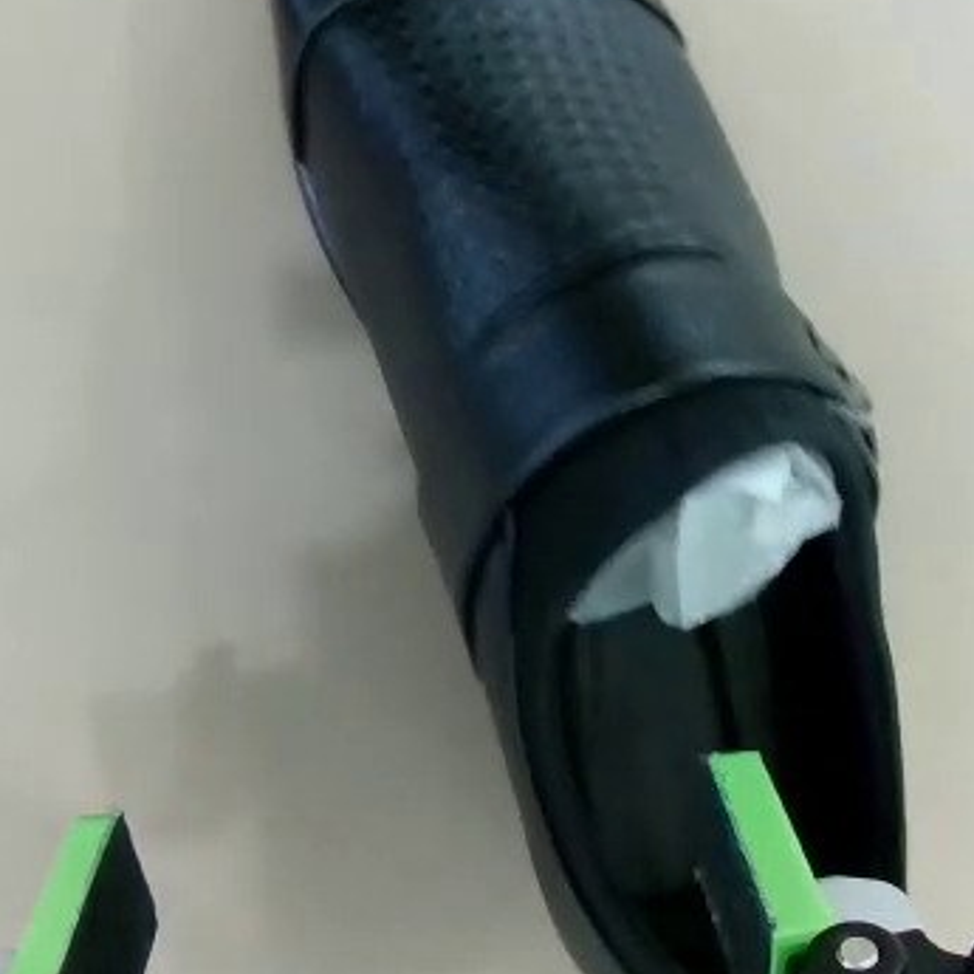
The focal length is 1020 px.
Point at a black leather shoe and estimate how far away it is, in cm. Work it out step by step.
Position in the image: (529, 201)
Endpoints: (416, 466), (811, 330)
Size in the image = sqrt((811 - 416)^2 + (466 - 330)^2) = 418 px
Physical size ≈ 6.7 cm
Depth = focal length * physical size / size in the image = 1020 * 6.7 / 418 = 16.3 cm
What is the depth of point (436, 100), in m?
0.162
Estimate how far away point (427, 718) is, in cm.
23.2
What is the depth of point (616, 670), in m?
0.149
